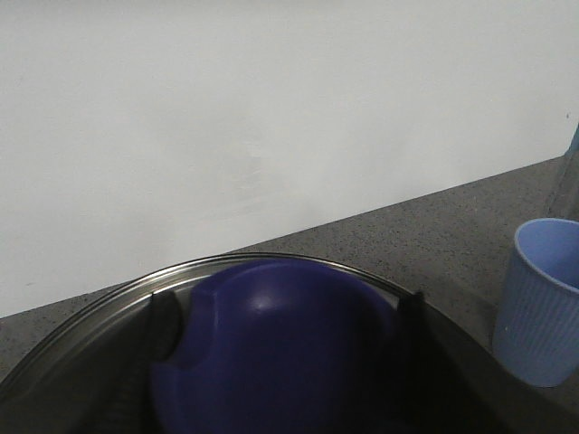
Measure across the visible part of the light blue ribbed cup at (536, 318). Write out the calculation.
True size: about 12.1 cm
Edges: (536, 220), (536, 385)
Apparent size = 385 - 220 = 165 px
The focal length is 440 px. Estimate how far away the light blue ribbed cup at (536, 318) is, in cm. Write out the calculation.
Distance from the camera = focal length * true size / apparent size = 440 * 12.1 / 165 = 32.3 cm
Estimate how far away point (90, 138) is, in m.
0.32
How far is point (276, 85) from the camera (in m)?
0.37
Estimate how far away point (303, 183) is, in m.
0.44
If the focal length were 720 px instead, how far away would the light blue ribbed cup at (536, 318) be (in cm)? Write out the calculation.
Distance from the camera = focal length * true size / apparent size = 720 * 12.1 / 165 = 52.8 cm
